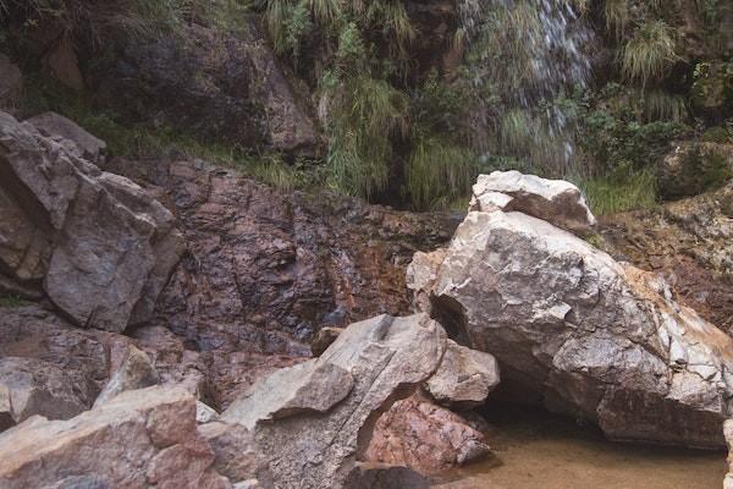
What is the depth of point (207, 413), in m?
2.734
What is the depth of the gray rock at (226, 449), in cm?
245.3
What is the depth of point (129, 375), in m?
3.100
